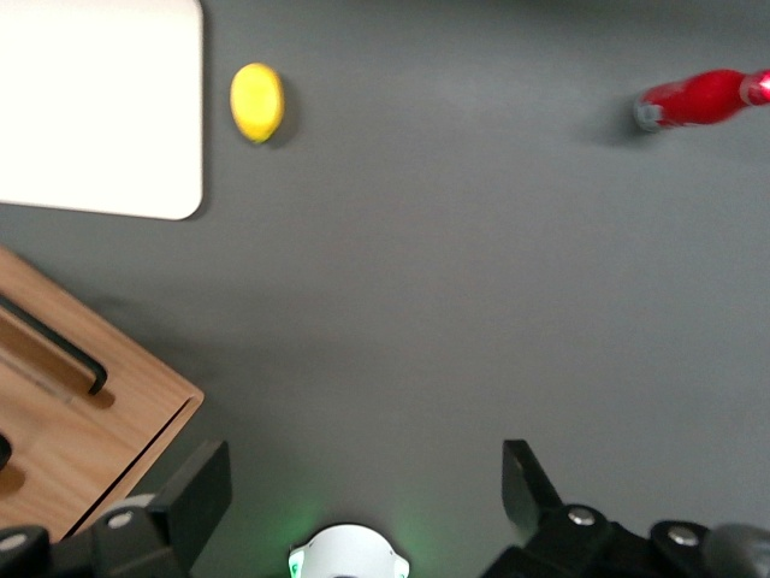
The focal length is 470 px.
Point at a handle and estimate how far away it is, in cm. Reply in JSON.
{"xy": [100, 373], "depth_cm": 51.0}
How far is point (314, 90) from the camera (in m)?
0.557
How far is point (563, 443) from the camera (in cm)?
68.9
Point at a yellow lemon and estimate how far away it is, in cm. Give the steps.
Position in the image: (255, 89)
Endpoints: (257, 63), (257, 141)
Span in the image = 141 − 63 = 78 px
Physical span ≈ 8.5 cm
Depth = focal length × physical span / span in the image = 470 × 8.5 / 78 = 51.2 cm
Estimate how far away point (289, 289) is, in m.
0.623
